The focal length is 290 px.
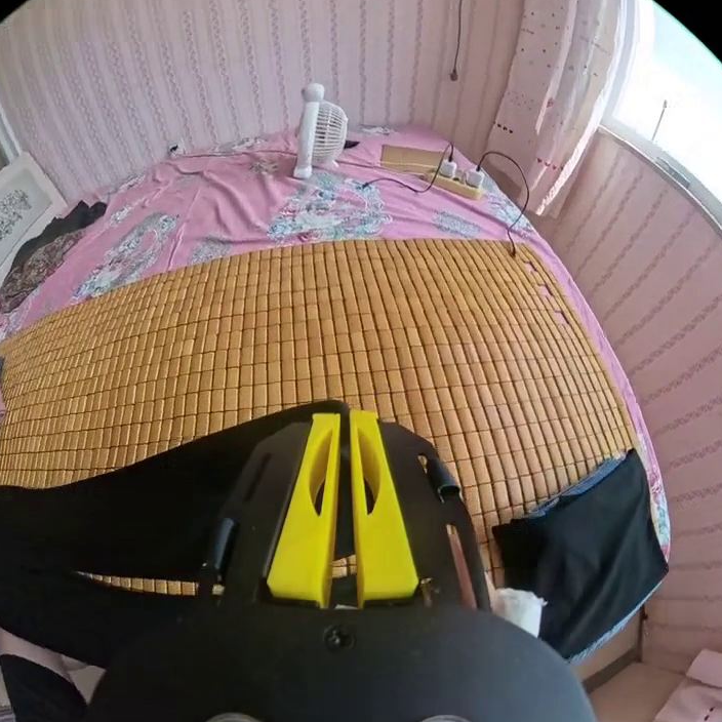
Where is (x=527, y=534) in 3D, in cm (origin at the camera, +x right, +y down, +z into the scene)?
(21.1, 20.2, 28.1)

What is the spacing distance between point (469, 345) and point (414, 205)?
504mm

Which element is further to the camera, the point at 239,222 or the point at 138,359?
the point at 239,222

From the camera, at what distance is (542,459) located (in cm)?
39.7

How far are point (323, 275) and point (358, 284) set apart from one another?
0.253 feet

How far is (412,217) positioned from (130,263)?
2.626 ft

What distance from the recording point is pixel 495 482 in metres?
0.374

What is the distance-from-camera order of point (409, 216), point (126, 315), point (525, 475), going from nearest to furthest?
point (525, 475) < point (126, 315) < point (409, 216)

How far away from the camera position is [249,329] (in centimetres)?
51.4

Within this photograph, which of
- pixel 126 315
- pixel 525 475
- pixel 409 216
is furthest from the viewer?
pixel 409 216

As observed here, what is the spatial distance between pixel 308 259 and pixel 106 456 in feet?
1.857

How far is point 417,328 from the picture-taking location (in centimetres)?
52.2

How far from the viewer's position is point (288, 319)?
0.525 m

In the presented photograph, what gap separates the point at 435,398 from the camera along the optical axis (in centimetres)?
44.6

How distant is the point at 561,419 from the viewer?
43.9cm

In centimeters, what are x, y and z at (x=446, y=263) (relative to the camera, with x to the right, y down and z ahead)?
(19.5, -22.5, 63.6)

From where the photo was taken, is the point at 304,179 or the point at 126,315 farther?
the point at 304,179

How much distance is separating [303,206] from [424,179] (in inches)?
17.12

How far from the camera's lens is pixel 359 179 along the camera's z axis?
0.867m

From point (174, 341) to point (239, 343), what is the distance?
0.146 m

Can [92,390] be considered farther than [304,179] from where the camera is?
No

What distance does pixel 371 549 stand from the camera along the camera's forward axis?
0.194ft

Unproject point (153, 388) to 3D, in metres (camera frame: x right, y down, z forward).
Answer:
(-0.374, 0.036, 0.439)
